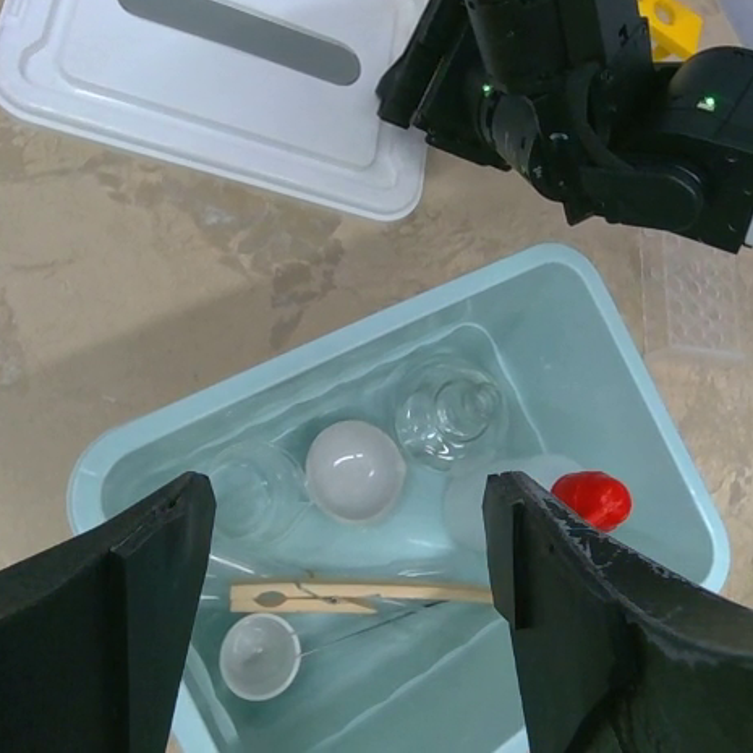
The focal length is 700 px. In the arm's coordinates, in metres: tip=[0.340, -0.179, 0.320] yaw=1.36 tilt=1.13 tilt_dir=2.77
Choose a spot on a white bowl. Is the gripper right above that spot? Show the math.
White bowl: pixel (357, 468)
Spot straight below the gripper: (212, 535)
Offset right in the picture ≈ 0.084 m
Offset up in the picture ≈ 0.043 m
Picture right, in the arm's axes = (cos(yaw), sin(yaw)) = (cos(1.36), sin(1.36)) = (0.209, 0.978)
Picture up, in the arm's axes = (-sin(yaw), cos(yaw)) = (-0.978, 0.209)
Move = offset right * picture right + offset up * picture up = 0.084 * (0.209, 0.978) + 0.043 * (-0.978, 0.209) = (-0.024, 0.091) m
New position = tip + move = (0.340, -0.179) + (-0.024, 0.091) = (0.316, -0.088) m
Distance to move = sqrt((-0.024)^2 + 0.091^2) = 0.094 m
Lined up (within 0.02 m)? 0.094 >= 0.02, so no
